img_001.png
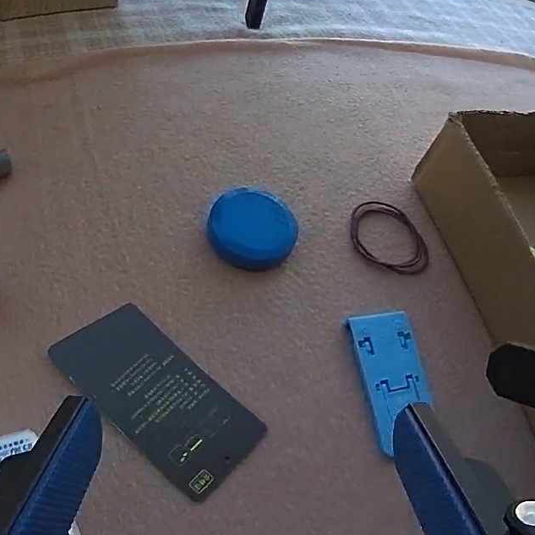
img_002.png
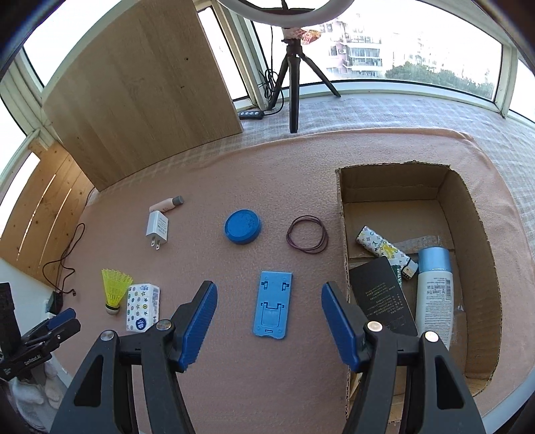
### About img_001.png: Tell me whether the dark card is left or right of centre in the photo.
left

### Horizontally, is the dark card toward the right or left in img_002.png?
right

